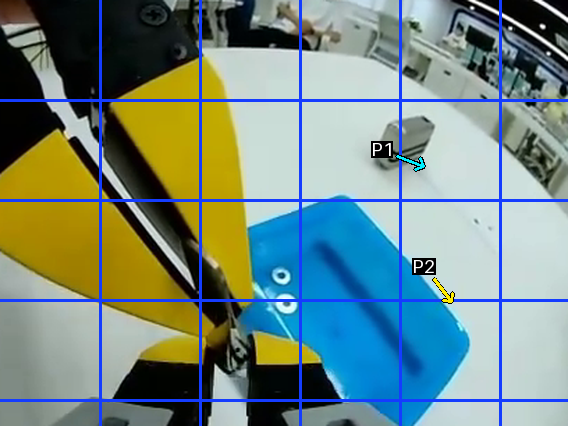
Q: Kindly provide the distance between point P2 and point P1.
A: About 25.6 centimeters, straight-line.
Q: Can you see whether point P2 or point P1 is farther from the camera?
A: Point P1 is deeper.
